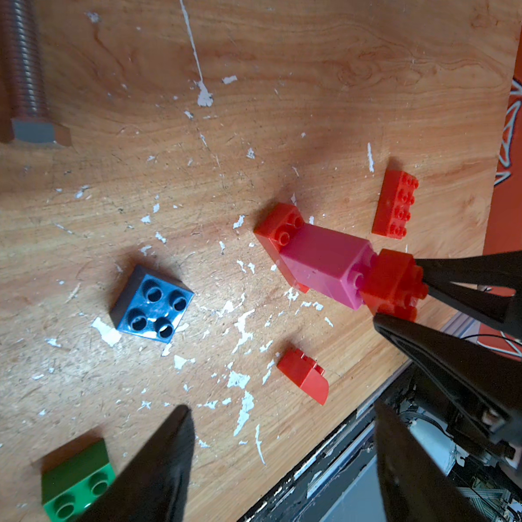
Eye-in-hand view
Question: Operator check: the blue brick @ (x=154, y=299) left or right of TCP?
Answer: left

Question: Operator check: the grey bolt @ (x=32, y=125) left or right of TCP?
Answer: left

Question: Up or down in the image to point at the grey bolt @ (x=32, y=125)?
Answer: up

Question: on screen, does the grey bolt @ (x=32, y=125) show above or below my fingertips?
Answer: above

